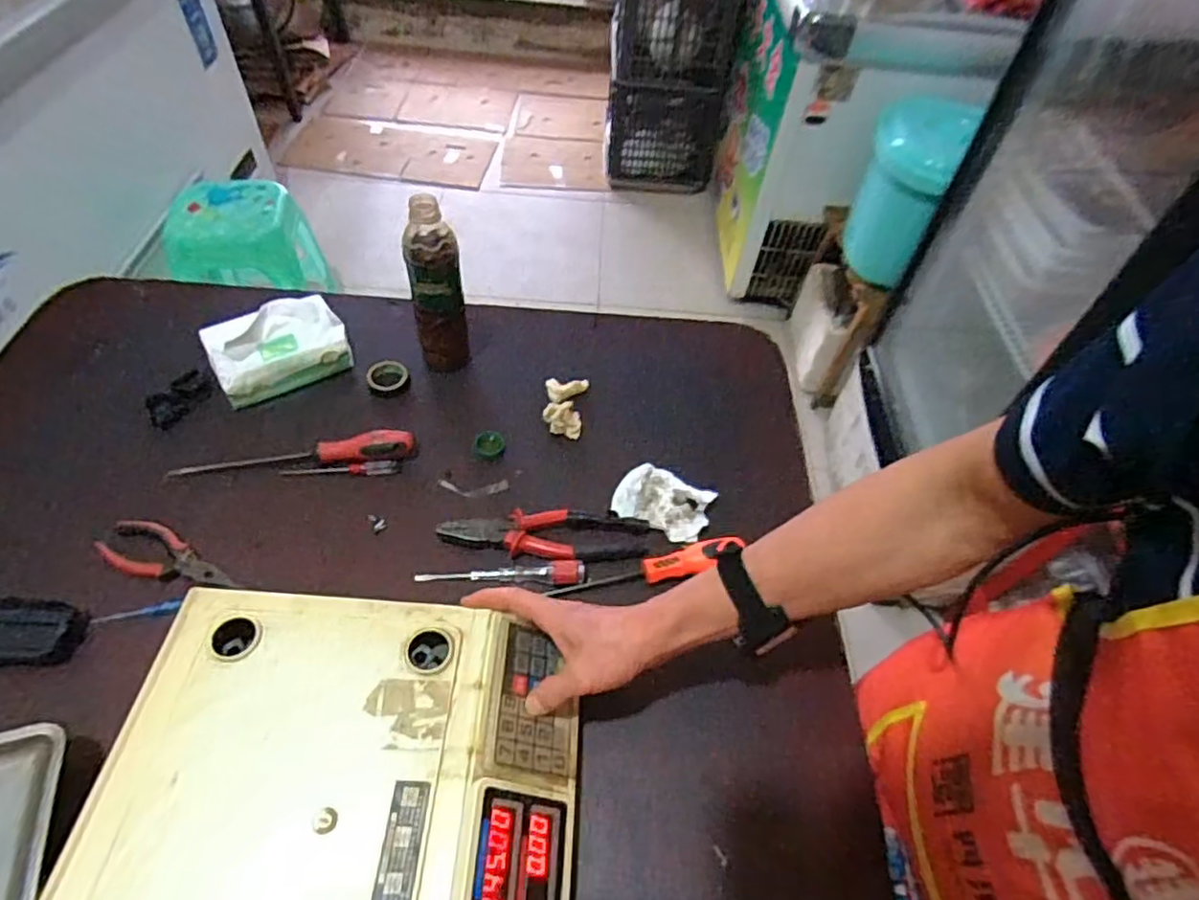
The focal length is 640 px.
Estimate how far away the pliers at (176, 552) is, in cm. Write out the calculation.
Edges: (95, 543), (238, 586)
Actual span across the line of sight ≈ 14.3 cm
Apparent span = sqrt((238 - 95)^2 + (586 - 543)^2) = 149 px
Distance from the camera = focal length * actual span / apparent span = 640 * 14.3 / 149 = 61.4 cm
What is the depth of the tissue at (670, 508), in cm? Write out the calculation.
Edges: (617, 484), (708, 525)
Actual span across the line of sight ≈ 10.8 cm
Apparent span = sqrt((708 - 617)^2 + (525 - 484)^2) = 100 px
Distance from the camera = focal length * actual span / apparent span = 640 * 10.8 / 100 = 69.1 cm
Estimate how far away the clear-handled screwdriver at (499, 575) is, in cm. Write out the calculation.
Edges: (414, 575), (585, 575)
Actual span across the line of sight ≈ 16.9 cm
Apparent span = 585 - 414 = 171 px
Distance from the camera = focal length * actual span / apparent span = 640 * 16.9 / 171 = 63.3 cm
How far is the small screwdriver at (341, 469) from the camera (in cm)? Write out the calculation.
Edges: (282, 475), (402, 465)
Actual span across the line of sight ≈ 13.0 cm
Apparent span = sqrt((402 - 282)^2 + (475 - 465)^2) = 120 px
Distance from the camera = focal length * actual span / apparent span = 640 * 13.0 / 120 = 69.3 cm
